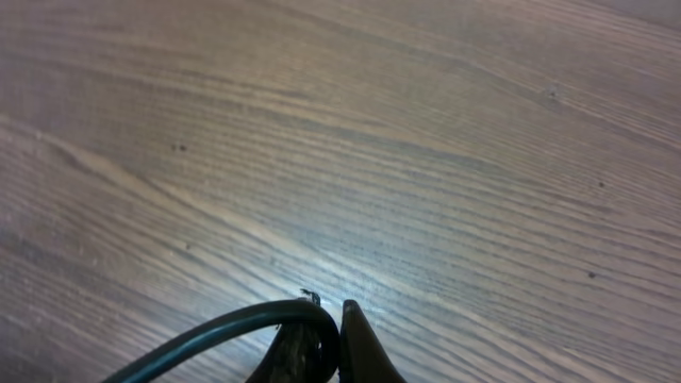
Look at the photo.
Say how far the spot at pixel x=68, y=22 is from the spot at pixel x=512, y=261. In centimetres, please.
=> approx 42.6 centimetres
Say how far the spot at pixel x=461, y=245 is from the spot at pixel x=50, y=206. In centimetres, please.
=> approx 29.2 centimetres
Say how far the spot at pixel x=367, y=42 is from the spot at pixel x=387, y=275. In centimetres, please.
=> approx 21.7 centimetres
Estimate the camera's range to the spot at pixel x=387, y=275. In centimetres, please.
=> The spot at pixel x=387, y=275 sits about 23.8 centimetres away.
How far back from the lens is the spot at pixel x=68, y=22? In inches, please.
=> I'd say 12.2 inches.
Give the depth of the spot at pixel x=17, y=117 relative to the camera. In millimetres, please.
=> 266 millimetres from the camera.
